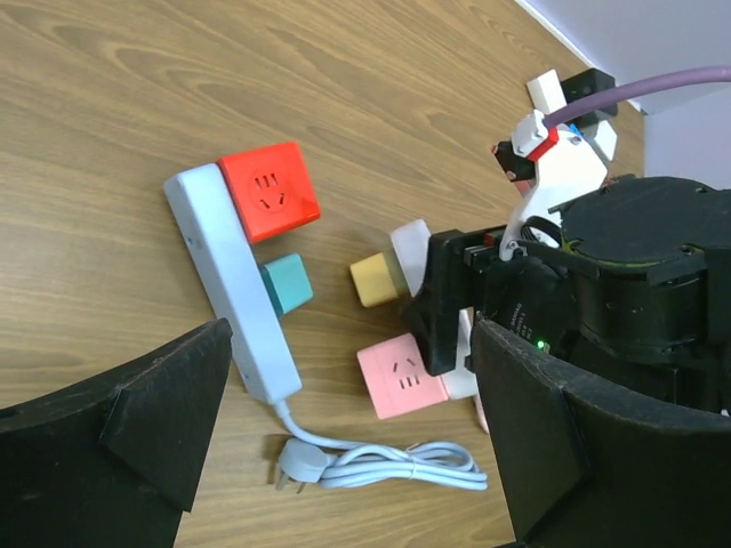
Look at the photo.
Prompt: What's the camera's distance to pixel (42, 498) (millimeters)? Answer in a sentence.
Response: The distance from the camera to pixel (42, 498) is 65 millimeters.

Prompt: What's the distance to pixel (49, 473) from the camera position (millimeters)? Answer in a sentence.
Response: Relative to the camera, pixel (49, 473) sits at a depth of 66 millimeters.

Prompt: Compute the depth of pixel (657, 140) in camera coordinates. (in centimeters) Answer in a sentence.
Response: Measured from the camera, pixel (657, 140) is 85.2 centimeters away.

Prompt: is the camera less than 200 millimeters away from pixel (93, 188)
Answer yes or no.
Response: no

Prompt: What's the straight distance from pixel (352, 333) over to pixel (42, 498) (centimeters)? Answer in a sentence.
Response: Going straight from pixel (352, 333) to pixel (42, 498) covers 34.5 centimeters.

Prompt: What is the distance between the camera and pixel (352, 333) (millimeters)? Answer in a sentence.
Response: In this image, the depth of pixel (352, 333) is roughly 408 millimeters.

